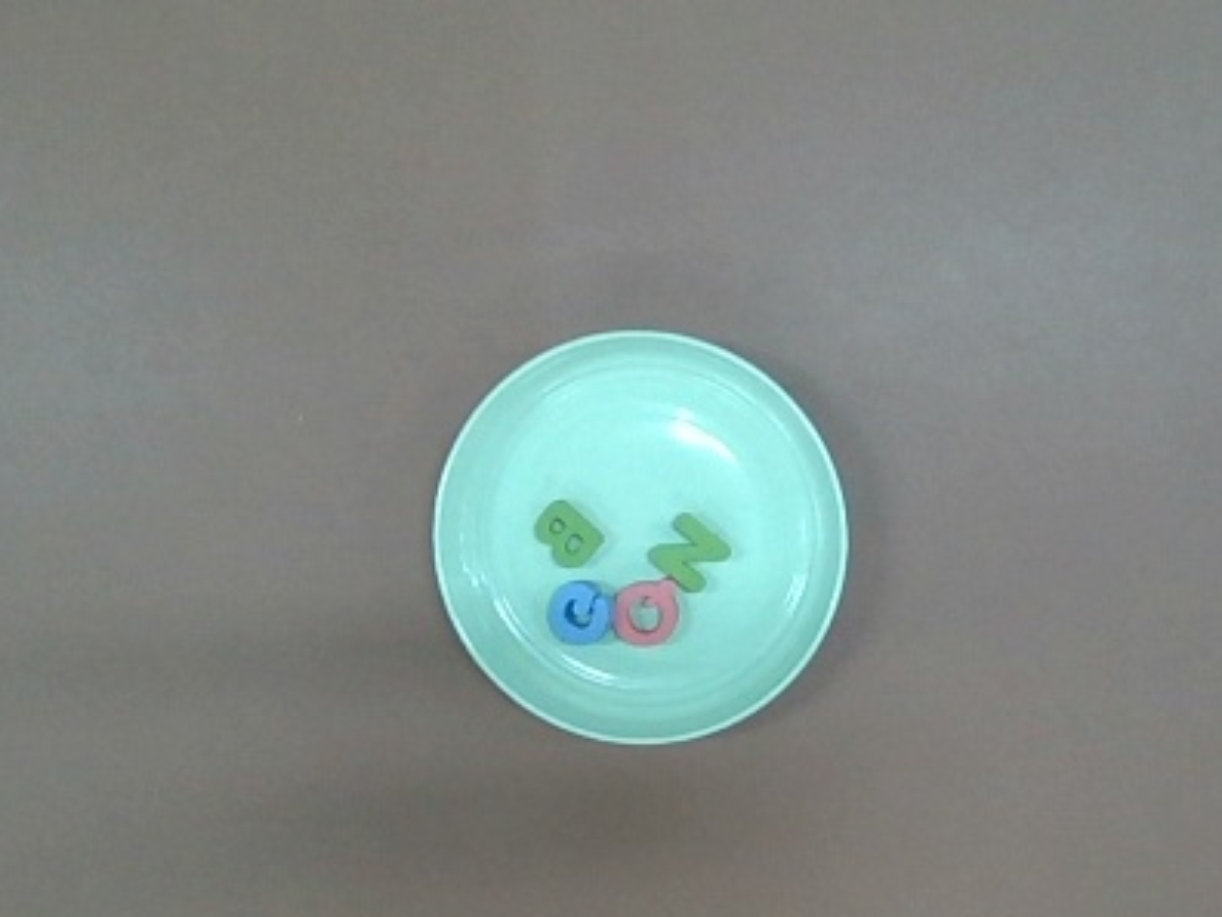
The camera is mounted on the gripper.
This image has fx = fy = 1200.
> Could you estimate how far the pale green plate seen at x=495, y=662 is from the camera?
58.5 centimetres
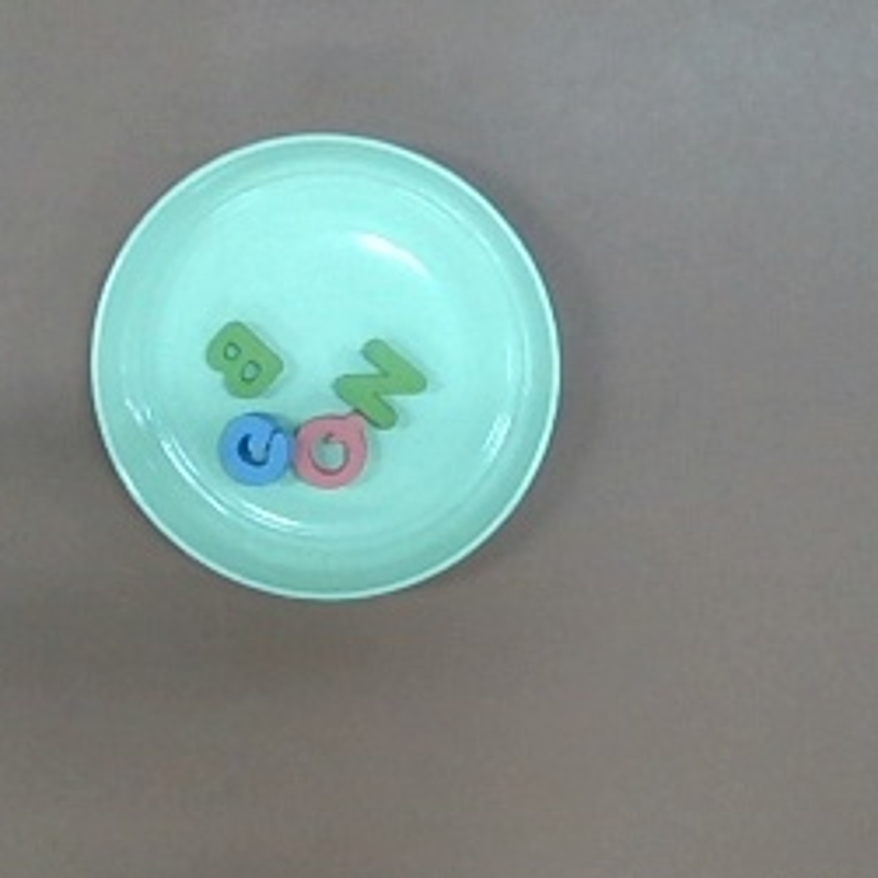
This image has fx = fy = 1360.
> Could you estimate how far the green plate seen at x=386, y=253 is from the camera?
58.2 centimetres
